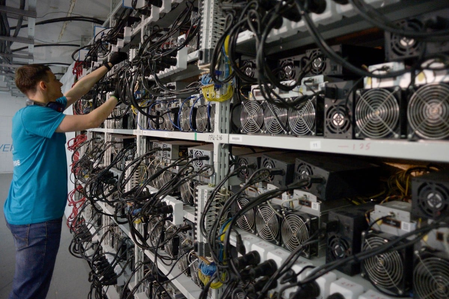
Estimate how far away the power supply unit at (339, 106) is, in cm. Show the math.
Edges: (339, 81), (338, 138)
Physical size ~ 15.4 cm
Size in pixels = sqrt((339 - 338)**2 + (138 - 81)**2) = 57 px
Focal length ~ 280 px
Depth = focal length * physical size / size in pixels = 280 * 15.4 / 57 = 75.6 cm
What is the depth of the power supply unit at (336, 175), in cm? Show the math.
Edges: (293, 177), (379, 184)
Physical size ~ 28.3 cm
Size in pixels = sqrt((379 - 293)**2 + (184 - 177)**2) = 86 px
Depth = focal length * physical size / size in pixels = 280 * 28.3 / 86 = 92.1 cm
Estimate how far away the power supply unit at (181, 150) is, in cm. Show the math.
Edges: (160, 146), (198, 145)
Physical size ~ 23.4 cm
Size in pixels = sqrt((198 - 160)**2 + (146 - 145)**2) = 38 px
Depth = focal length * physical size / size in pixels = 280 * 23.4 / 38 = 172.4 cm
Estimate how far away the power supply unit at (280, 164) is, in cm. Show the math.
Edges: (278, 152), (278, 187)
Physical size ~ 12.4 cm
Size in pixels = 187 - 152 = 35 px
Depth = focal length * physical size / size in pixels = 280 * 12.4 / 35 = 99.2 cm
